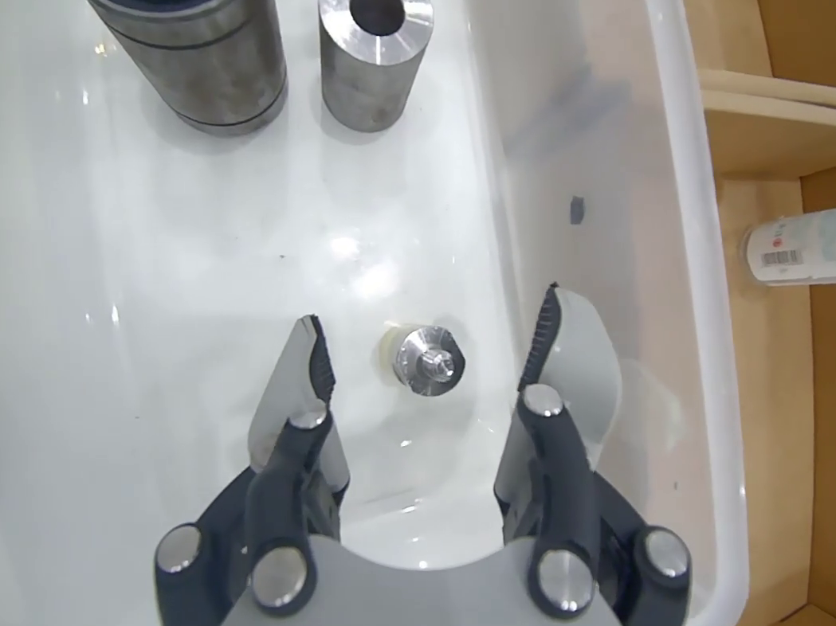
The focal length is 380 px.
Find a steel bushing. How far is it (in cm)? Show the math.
Pixel: (374, 29)
Edges: (320, 44), (427, 44)
Apparent span = 427 − 320 = 107 px
True span ≈ 3.6 cm
Depth = focal length × true span / apparent span = 380 × 3.6 / 107 = 12.8 cm
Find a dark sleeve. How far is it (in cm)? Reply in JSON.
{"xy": [174, 14], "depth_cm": 9.2}
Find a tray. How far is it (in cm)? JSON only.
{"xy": [677, 109], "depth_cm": 9.6}
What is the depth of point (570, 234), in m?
0.147
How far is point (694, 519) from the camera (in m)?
0.110
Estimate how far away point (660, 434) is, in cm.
11.9
